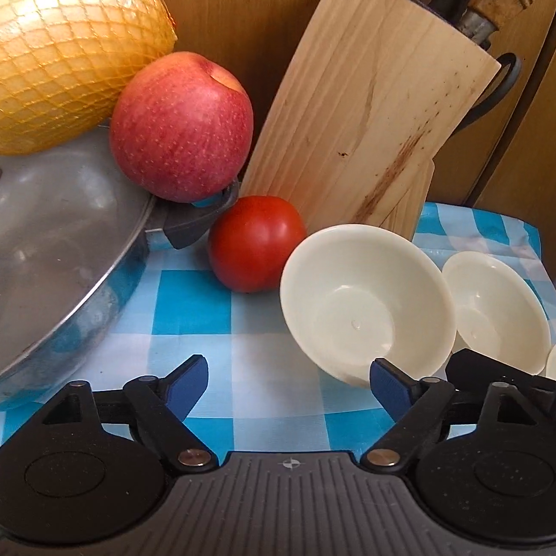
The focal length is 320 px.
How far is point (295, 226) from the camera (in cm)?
20.8
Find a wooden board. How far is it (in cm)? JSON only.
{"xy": [380, 81], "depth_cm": 15.3}
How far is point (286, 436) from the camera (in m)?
0.177
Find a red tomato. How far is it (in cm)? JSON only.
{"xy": [252, 242], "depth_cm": 19.6}
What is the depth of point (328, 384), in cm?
20.1
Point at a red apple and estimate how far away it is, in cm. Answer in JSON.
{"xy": [181, 130], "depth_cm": 12.6}
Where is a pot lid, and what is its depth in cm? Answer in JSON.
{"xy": [48, 223], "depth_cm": 21.6}
